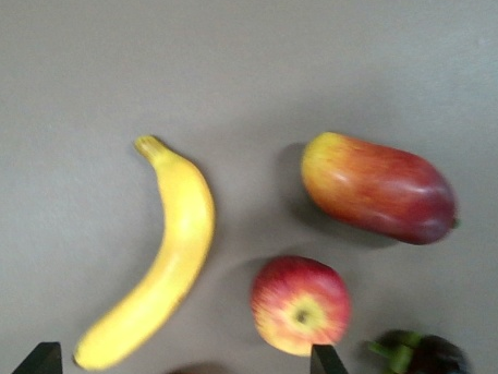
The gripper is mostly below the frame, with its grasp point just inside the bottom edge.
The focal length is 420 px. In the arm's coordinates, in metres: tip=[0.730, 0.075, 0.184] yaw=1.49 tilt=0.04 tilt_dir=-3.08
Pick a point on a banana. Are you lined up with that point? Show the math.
Banana: pixel (160, 262)
Spot straight below the gripper: (202, 270)
Offset right in the image: about -0.030 m
Offset up in the image: about 0.014 m
Image right, in the arm's axes = (cos(yaw), sin(yaw)) = (cos(1.49), sin(1.49)) = (0.081, 0.997)
Image up, in the arm's axes = (-sin(yaw), cos(yaw)) = (-0.997, 0.081)
Move = offset right * image right + offset up * image up = -0.030 * (0.081, 0.997) + 0.014 * (-0.997, 0.081) = (-0.016, -0.029) m
Target = tip + move = (0.730, 0.075) + (-0.016, -0.029) = (0.714, 0.046) m
Distance to move = sqrt((-0.016)^2 + (-0.029)^2) = 0.033 m
Lined up (within 0.02 m)? 0.033 >= 0.02, so no
